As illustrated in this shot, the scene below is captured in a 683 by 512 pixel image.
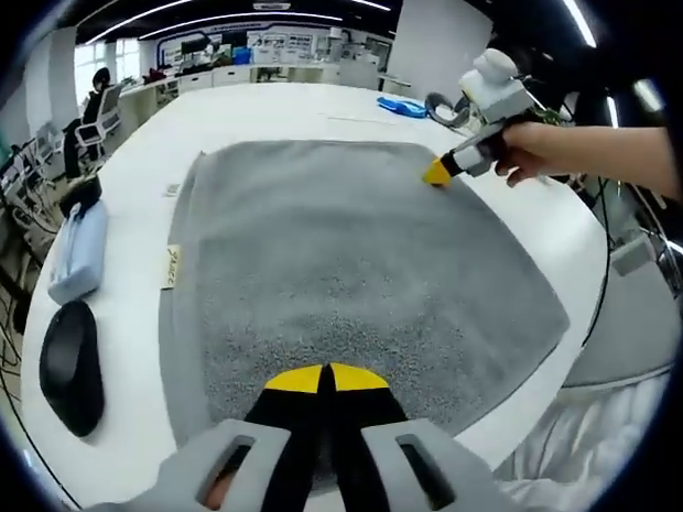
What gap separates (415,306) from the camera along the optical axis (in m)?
0.163

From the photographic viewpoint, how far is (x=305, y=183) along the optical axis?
245 mm

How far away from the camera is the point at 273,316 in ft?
0.462

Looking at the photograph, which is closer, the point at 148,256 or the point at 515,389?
the point at 515,389

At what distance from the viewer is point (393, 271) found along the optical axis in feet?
0.599

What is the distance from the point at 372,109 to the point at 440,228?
0.515 meters

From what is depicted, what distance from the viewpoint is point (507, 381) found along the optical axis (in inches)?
5.11

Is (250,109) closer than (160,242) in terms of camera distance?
No

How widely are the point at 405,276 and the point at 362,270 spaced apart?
0.116ft

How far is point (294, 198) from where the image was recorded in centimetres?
22.3

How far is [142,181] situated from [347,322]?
0.308m

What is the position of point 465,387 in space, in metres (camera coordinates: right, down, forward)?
(0.086, 0.090, 0.126)

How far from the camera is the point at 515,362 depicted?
0.463ft

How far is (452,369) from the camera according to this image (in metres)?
0.134

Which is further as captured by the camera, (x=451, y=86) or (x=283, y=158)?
(x=451, y=86)

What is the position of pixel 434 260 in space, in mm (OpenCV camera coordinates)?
(84, 4, 198)

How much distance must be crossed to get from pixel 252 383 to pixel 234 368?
0.048 feet
